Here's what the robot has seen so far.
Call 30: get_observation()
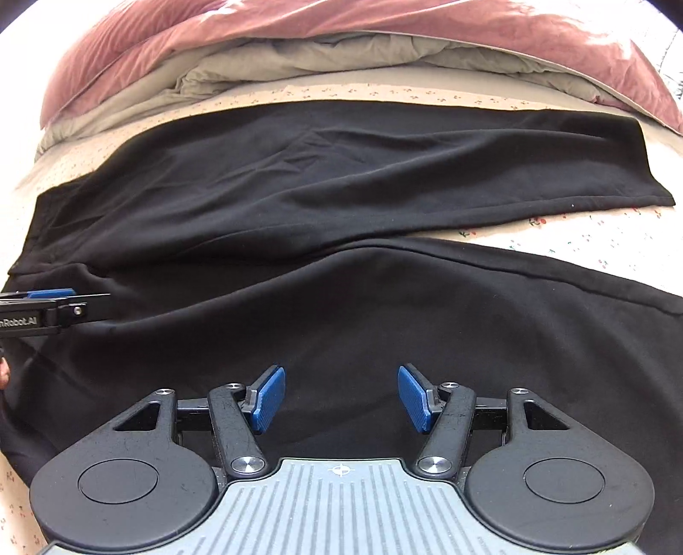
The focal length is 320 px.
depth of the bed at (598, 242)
20.8 centimeters
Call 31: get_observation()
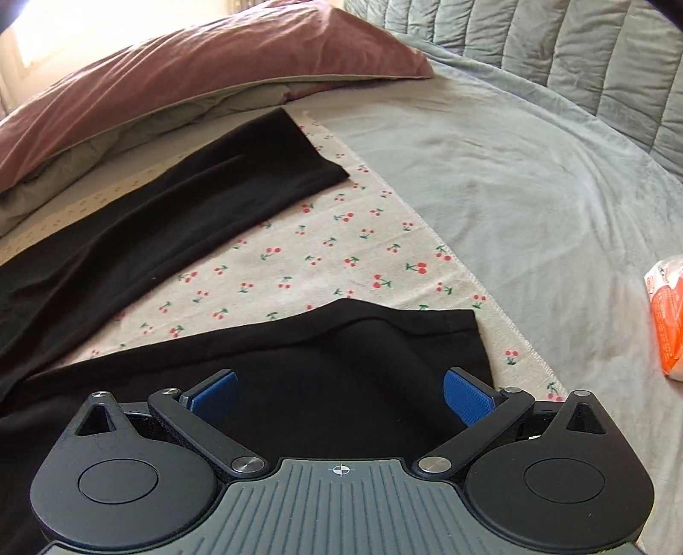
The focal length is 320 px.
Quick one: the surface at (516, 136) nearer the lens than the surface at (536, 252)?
no
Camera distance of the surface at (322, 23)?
45.3 centimeters
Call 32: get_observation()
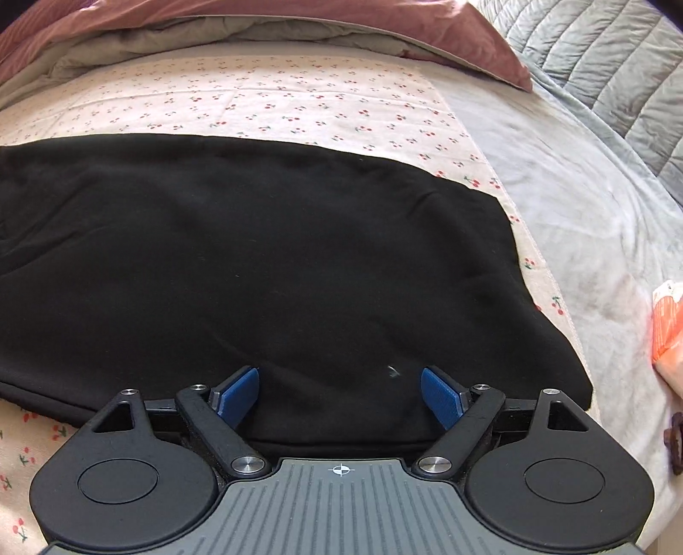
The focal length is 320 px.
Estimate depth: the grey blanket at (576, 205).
30.1 centimeters
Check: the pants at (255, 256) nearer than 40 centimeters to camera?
yes
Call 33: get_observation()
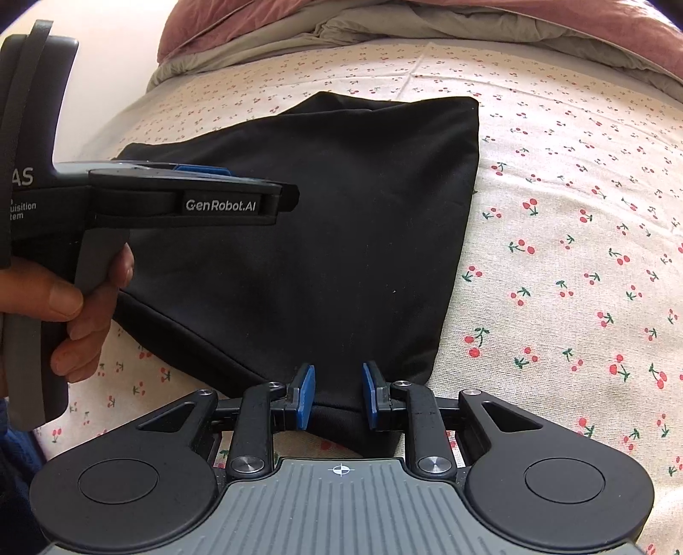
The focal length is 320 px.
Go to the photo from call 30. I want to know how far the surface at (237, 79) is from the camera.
43.7 centimeters
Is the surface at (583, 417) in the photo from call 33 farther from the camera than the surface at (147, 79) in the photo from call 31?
no
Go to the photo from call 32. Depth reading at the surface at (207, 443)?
6.3 centimeters
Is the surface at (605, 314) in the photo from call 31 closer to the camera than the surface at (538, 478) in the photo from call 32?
no
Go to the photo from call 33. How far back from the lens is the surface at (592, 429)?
12.3 centimeters
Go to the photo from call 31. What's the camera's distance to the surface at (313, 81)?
48.6 centimeters
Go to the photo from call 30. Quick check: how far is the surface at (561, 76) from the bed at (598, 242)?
42.3 centimeters
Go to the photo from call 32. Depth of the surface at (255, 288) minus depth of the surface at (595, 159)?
-25.6 centimeters
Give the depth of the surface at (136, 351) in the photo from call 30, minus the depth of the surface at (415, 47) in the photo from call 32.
-30.3 centimeters
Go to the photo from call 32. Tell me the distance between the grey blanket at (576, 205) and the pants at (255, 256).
36.6 centimeters
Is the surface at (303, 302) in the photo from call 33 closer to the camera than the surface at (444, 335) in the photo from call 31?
yes
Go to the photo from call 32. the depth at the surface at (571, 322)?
19.6 centimeters
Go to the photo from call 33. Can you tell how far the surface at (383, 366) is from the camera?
15.4 centimeters
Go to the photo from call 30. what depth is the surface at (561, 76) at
37.0 centimeters
